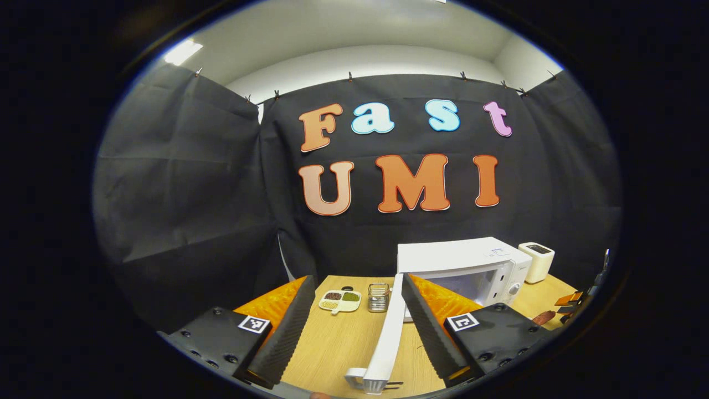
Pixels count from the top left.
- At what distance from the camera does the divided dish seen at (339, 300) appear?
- 62.5 centimeters
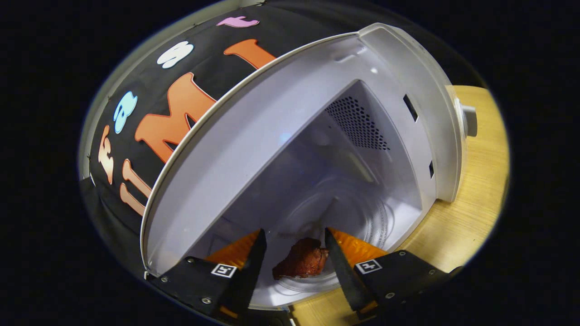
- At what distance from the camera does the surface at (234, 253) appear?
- 8.1 centimeters
